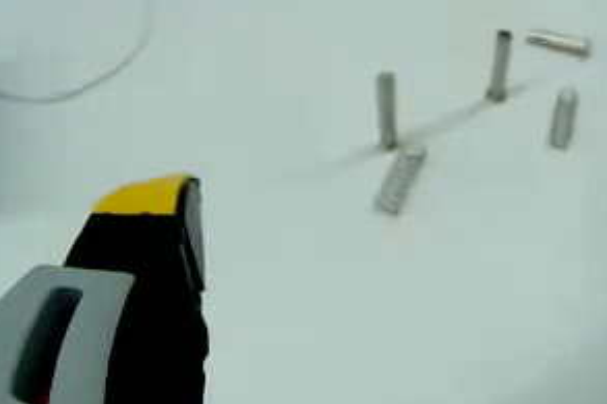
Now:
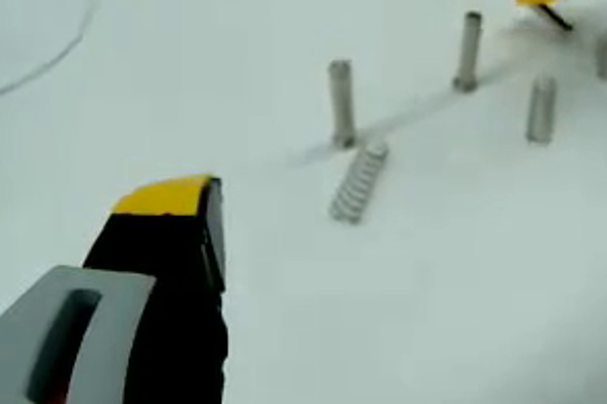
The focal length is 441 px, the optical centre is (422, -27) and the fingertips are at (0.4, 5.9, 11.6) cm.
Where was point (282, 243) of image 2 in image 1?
[328, 235]
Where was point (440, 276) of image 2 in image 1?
[469, 264]
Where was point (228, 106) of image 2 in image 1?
[280, 114]
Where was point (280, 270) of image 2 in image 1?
[326, 258]
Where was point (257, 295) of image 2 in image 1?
[304, 281]
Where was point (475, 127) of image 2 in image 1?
[505, 133]
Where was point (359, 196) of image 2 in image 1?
[399, 192]
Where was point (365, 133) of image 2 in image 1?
[406, 137]
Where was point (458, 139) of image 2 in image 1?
[490, 144]
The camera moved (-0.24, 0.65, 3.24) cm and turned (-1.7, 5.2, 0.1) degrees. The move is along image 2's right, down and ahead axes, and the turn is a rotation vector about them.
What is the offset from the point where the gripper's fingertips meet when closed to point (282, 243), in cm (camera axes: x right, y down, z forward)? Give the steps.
Match in image 1: (328, 235)
Lens distortion: too large to triangulate
Depth: about 17.8 cm
Right of the camera: about -6.8 cm
Down from the camera: about 13.2 cm
Offset = (right, down, depth) - fingertips = (-6.8, 13.2, 17.8) - (0.4, 5.9, 11.6) = (-7.2, 7.3, 6.2) cm
Would closing now pinch that exact spot? no
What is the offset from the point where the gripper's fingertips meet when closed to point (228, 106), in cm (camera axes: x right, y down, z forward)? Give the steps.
Match in image 1: (280, 114)
Lens distortion: too large to triangulate
Depth: about 25.9 cm
Right of the camera: about -12.7 cm
Down from the camera: about 8.7 cm
Offset = (right, down, depth) - fingertips = (-12.7, 8.7, 25.9) - (0.4, 5.9, 11.6) = (-13.1, 2.8, 14.3) cm
Would closing now pinch that exact spot? no
